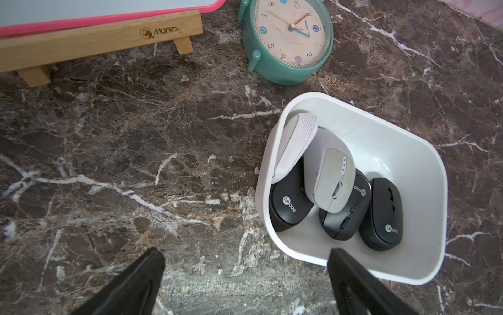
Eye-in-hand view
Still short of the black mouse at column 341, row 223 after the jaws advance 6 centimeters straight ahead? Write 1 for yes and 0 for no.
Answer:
1
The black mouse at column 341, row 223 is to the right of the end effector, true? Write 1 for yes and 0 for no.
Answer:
1
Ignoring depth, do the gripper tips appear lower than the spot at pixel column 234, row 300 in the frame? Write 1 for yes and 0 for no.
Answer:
0
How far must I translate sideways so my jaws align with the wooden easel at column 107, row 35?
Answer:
left 12.3 centimeters
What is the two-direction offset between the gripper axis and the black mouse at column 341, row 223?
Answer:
right 12.5 centimeters / down 8.8 centimeters
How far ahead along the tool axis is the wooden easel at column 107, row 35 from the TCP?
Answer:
12.4 centimeters
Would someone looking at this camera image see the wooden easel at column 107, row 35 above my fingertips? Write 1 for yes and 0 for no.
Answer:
1
